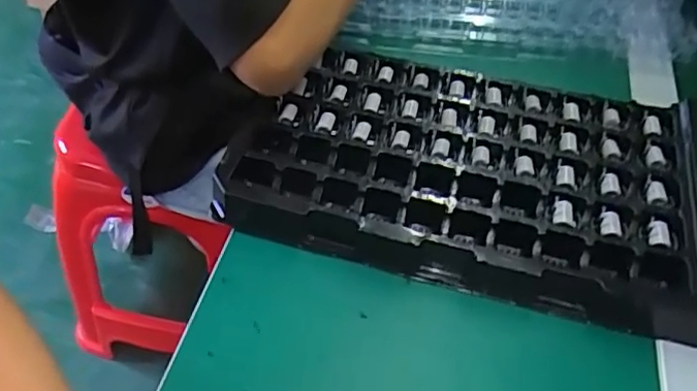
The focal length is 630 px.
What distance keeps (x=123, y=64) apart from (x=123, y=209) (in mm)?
295

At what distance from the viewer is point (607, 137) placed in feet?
1.71

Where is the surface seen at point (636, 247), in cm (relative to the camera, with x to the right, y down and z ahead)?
(19.3, 3.5, 44.2)

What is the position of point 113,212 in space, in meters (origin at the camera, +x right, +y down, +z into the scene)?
(-0.329, 0.023, 0.862)

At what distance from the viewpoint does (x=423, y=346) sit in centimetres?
41.1

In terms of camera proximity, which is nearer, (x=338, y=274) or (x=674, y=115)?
(x=338, y=274)

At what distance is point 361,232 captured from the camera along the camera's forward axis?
1.420 feet

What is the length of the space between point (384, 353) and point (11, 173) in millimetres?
1308

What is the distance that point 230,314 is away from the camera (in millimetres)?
420

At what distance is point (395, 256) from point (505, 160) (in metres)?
0.13

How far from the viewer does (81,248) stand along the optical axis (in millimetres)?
921

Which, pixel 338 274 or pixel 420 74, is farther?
pixel 420 74

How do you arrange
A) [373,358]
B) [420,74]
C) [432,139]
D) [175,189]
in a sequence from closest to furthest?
[373,358] → [432,139] → [420,74] → [175,189]

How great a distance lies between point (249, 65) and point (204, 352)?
21.1 cm

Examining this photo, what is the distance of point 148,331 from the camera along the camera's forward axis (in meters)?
1.02

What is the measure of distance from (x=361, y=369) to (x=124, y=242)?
0.96m

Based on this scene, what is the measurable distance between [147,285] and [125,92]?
677 millimetres

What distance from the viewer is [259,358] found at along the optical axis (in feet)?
1.32

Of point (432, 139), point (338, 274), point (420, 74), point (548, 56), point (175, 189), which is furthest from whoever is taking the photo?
point (175, 189)

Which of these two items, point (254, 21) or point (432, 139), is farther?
point (432, 139)

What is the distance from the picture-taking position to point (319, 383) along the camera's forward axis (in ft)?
1.28

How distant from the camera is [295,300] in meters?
0.43

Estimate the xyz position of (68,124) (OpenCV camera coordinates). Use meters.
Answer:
(-0.367, -0.093, 0.805)
